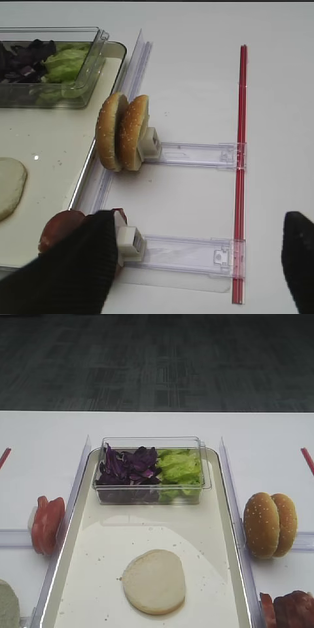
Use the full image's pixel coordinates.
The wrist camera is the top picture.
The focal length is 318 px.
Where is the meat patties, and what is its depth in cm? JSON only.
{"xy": [61, 229], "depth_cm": 29.0}
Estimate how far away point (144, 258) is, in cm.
33.5
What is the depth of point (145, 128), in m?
0.360
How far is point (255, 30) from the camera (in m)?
0.564
